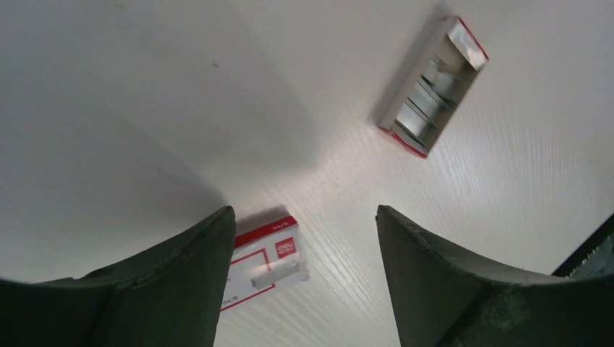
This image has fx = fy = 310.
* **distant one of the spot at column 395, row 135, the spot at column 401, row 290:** The spot at column 395, row 135
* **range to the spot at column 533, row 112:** 233 millimeters
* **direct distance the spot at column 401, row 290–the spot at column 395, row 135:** 89 millimeters
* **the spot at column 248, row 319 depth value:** 185 millimeters
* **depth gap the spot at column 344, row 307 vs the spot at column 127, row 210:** 92 millimeters
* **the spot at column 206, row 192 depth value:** 143 millimeters
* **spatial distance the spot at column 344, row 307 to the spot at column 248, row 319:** 72 millimeters
